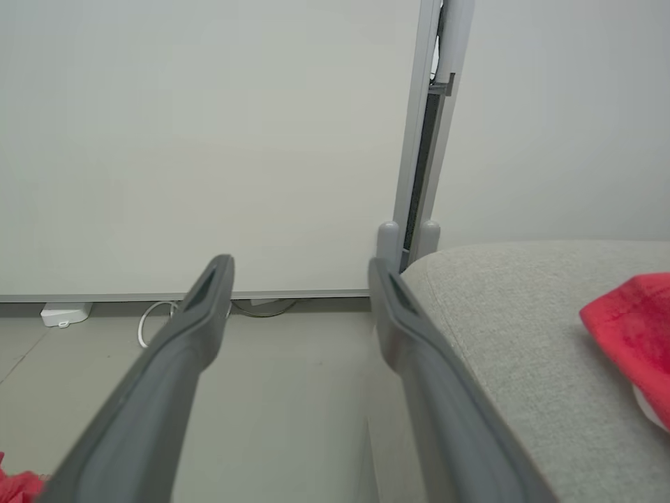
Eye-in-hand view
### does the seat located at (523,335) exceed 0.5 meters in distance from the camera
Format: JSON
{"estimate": false}

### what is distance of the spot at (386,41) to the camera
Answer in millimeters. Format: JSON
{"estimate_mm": 515}

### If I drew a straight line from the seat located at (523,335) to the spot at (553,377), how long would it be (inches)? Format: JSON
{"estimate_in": 1.5}

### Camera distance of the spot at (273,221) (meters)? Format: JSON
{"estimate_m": 0.647}

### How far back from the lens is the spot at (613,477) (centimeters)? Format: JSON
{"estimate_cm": 17.2}

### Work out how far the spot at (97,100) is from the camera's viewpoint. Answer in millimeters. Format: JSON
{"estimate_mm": 507}

